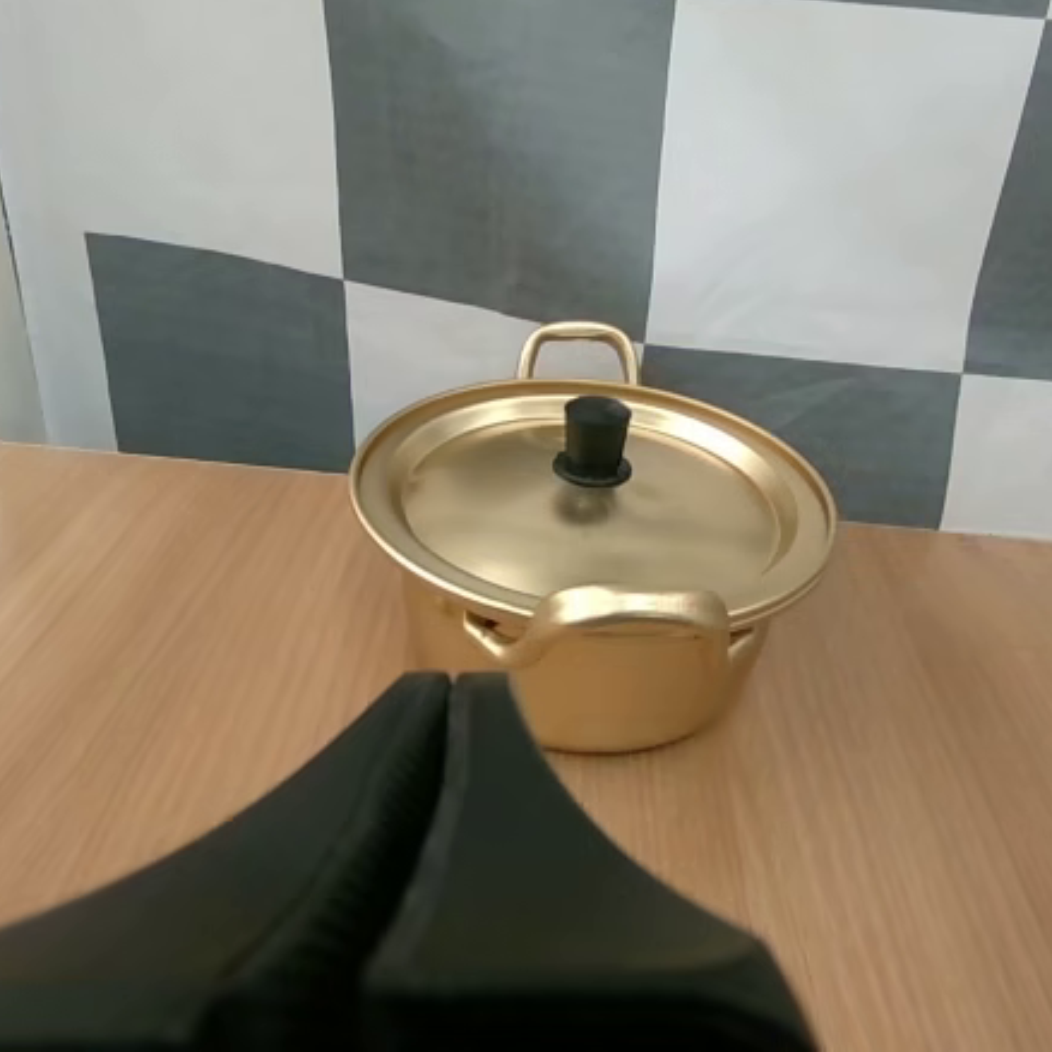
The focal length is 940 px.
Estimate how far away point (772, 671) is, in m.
0.361
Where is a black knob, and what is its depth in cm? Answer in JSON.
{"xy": [592, 462], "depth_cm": 32.4}
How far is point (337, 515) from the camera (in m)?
0.436
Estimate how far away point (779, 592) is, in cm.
28.2
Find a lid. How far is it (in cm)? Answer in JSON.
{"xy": [505, 493], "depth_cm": 32.1}
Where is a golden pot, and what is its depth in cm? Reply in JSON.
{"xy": [623, 558], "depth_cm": 29.3}
